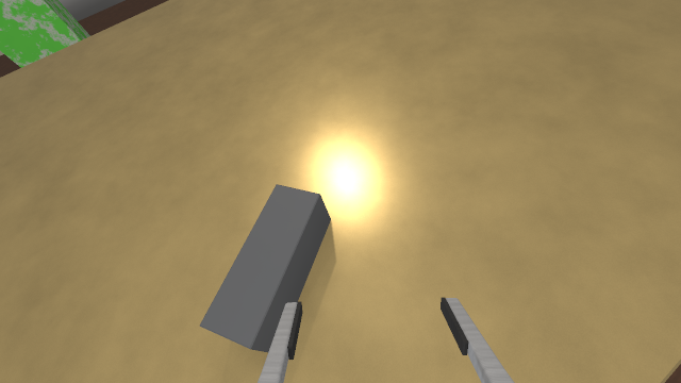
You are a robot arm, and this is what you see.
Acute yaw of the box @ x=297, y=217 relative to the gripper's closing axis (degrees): 69
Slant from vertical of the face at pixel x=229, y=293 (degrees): 90
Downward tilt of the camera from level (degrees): 56
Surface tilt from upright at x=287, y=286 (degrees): 0
